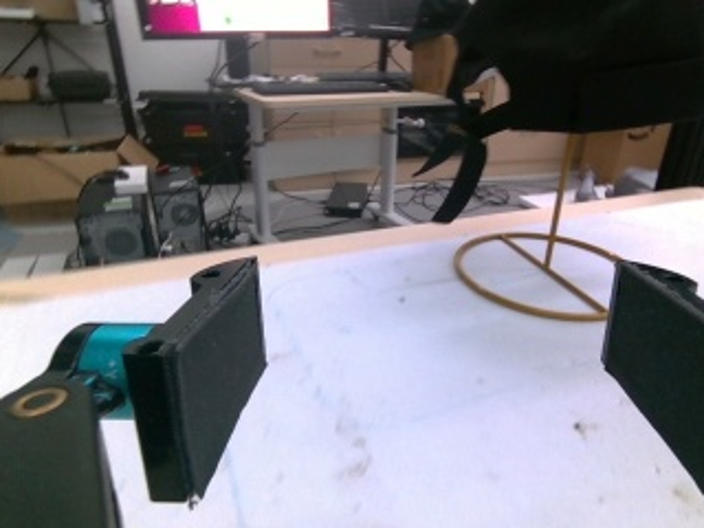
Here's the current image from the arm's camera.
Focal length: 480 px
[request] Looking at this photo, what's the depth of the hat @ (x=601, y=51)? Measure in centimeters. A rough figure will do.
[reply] I'd estimate 25 centimeters.
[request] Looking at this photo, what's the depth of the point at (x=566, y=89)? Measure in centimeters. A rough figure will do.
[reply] I'd estimate 27 centimeters.
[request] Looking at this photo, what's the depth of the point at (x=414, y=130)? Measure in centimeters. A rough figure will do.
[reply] I'd estimate 277 centimeters.
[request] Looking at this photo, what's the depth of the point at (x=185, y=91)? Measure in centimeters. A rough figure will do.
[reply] I'd estimate 265 centimeters.
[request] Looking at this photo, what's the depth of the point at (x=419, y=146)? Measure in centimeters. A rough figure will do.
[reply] I'd estimate 281 centimeters.
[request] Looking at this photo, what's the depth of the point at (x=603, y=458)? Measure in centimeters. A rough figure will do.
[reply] I'd estimate 22 centimeters.
